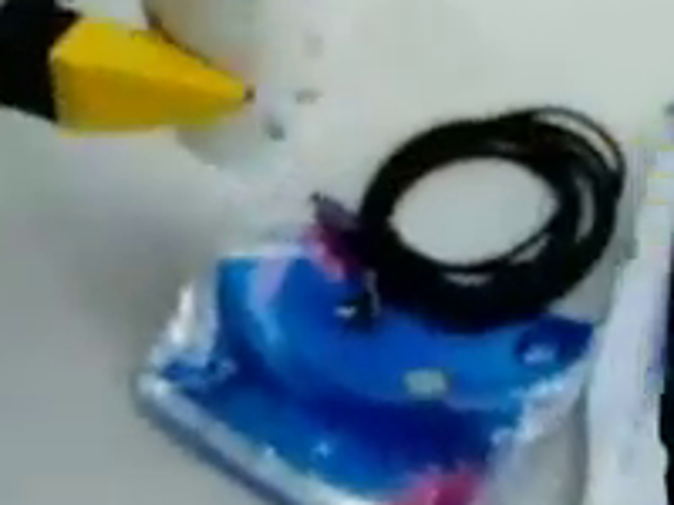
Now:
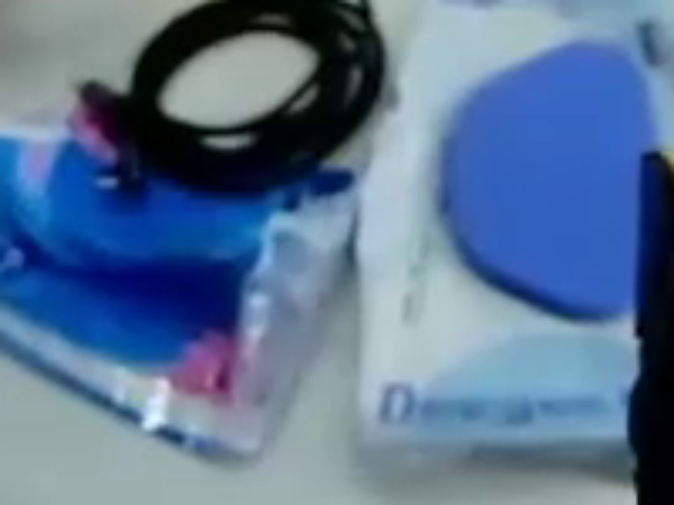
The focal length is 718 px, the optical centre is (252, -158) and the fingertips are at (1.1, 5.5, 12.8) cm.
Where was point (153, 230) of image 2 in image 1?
[387, 367]
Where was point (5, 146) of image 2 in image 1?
[243, 266]
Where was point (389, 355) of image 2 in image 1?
[607, 502]
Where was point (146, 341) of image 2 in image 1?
[364, 470]
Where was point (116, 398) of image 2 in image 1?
out of view
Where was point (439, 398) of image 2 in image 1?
out of view
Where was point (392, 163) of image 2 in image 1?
[625, 318]
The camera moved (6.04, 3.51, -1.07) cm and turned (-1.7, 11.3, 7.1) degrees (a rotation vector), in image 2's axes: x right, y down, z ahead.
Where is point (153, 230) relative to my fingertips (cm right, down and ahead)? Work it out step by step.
In image 1: (387, 367)
Lens distortion: too large to triangulate
Depth ≈ 21.1 cm
Right of the camera ≈ -3.3 cm
Down from the camera ≈ 12.9 cm
Offset = (right, down, depth) - fingertips = (-3.3, 12.9, 21.1) - (1.1, 5.5, 12.8) = (-4.4, 7.4, 8.3) cm
Between the fingers? no
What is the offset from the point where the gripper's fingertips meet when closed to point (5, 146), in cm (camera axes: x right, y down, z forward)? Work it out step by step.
In image 1: (243, 266)
Lens distortion: too large to triangulate
Depth ≈ 22.7 cm
Right of the camera ≈ -8.8 cm
Down from the camera ≈ 10.8 cm
Offset = (right, down, depth) - fingertips = (-8.8, 10.8, 22.7) - (1.1, 5.5, 12.8) = (-9.9, 5.3, 9.9) cm
Between the fingers? no
